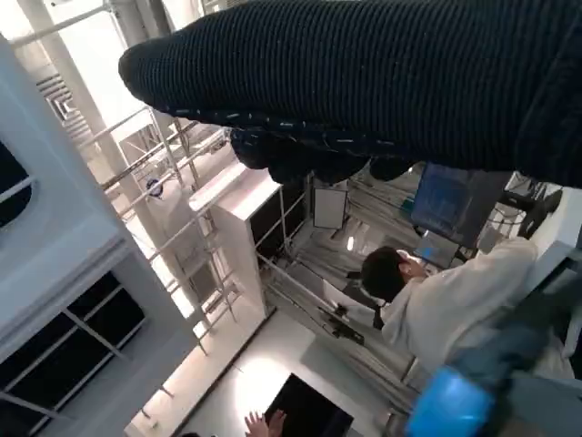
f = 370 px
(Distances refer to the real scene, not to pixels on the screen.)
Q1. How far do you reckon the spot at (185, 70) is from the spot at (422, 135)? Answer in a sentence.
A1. The vector from the spot at (185, 70) to the spot at (422, 135) has a length of 5.2 centimeters.

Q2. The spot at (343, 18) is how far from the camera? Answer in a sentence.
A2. From the viewpoint of this photo, the spot at (343, 18) is 6.6 centimeters away.

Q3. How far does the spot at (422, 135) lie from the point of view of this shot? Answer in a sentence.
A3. The depth of the spot at (422, 135) is 6.7 centimeters.

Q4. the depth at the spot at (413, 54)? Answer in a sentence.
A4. The camera sees the spot at (413, 54) at a depth of 6.2 centimeters.

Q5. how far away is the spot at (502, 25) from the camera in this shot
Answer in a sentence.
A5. The depth of the spot at (502, 25) is 5.6 centimeters.

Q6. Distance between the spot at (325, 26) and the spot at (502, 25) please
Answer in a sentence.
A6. The estimated distance from the spot at (502, 25) to the spot at (325, 26) is 2.9 centimeters.

